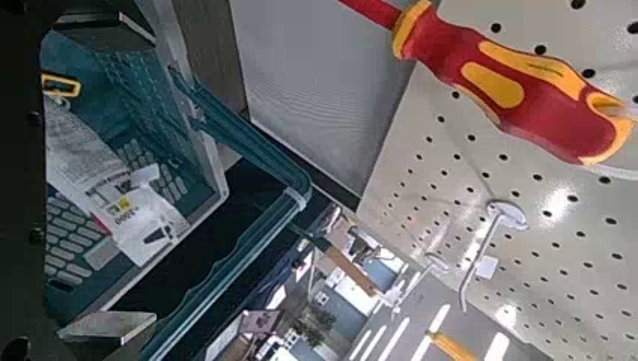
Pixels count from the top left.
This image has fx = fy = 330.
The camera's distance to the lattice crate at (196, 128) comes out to 262 mm.
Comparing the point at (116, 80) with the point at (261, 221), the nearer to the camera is the point at (261, 221).
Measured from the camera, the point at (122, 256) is 323 mm away.
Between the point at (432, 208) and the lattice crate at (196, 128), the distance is 264 mm.
